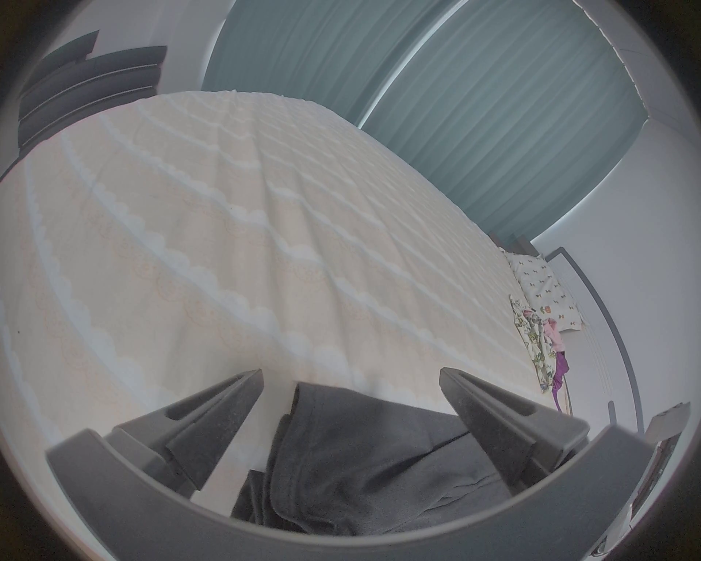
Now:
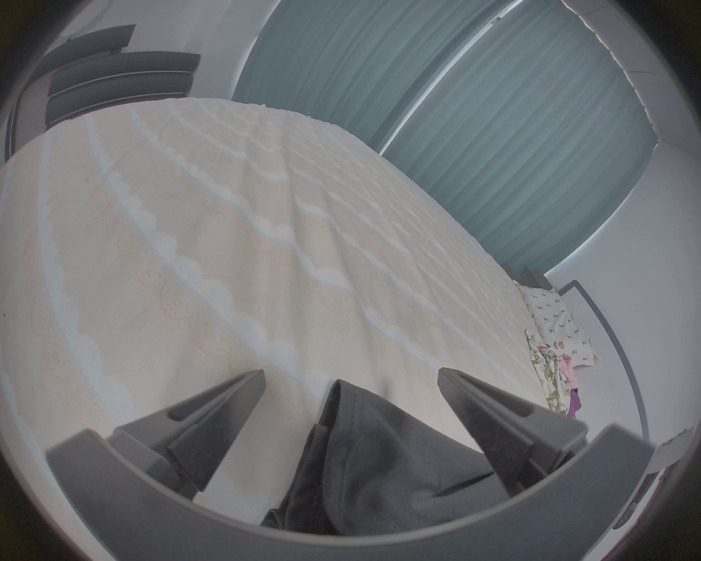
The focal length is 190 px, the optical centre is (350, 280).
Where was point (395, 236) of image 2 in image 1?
[369, 210]
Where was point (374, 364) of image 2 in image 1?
[345, 325]
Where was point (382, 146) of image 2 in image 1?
[361, 117]
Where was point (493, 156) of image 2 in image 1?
[476, 124]
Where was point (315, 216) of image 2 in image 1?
[288, 198]
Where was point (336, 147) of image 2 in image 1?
[310, 125]
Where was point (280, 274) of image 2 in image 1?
[256, 254]
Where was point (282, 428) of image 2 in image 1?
[265, 380]
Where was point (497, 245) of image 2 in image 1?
[483, 213]
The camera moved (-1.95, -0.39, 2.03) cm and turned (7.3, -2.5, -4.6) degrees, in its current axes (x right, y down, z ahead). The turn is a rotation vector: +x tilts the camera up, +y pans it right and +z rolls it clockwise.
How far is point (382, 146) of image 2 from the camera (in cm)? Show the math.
In image 1: (361, 117)
Lens distortion: too large to triangulate
Depth ≈ 120.4 cm
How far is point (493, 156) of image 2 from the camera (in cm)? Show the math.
In image 1: (476, 124)
Lens distortion: too large to triangulate
Depth ≈ 98.4 cm
